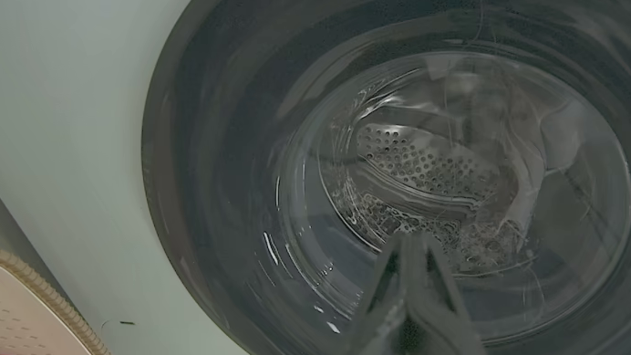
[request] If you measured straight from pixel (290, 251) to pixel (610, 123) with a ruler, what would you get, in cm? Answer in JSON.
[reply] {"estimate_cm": 30.0}
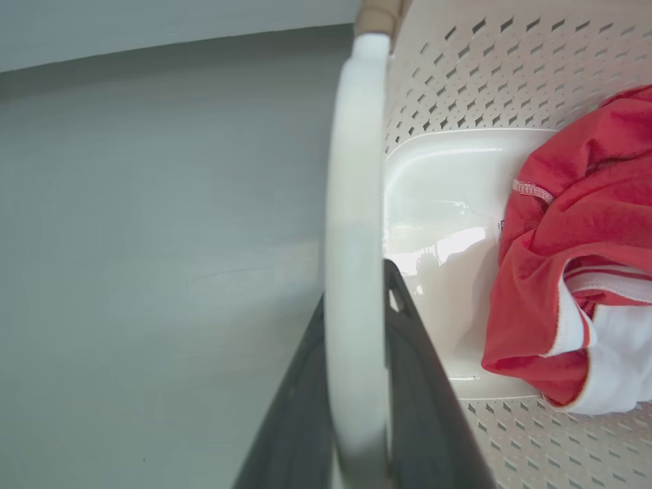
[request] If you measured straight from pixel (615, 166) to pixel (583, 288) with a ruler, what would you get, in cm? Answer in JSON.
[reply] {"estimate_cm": 7.0}
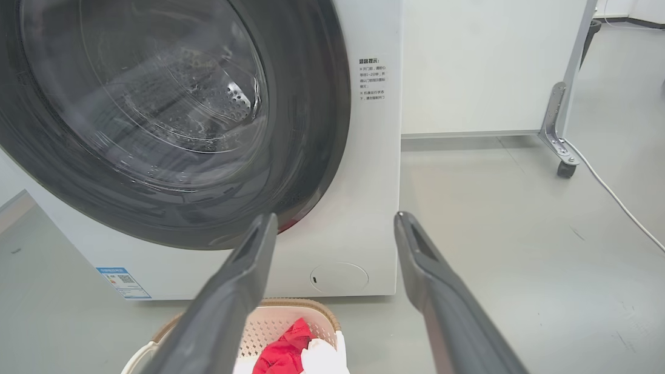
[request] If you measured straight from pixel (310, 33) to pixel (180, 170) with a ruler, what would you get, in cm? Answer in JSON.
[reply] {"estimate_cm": 29.0}
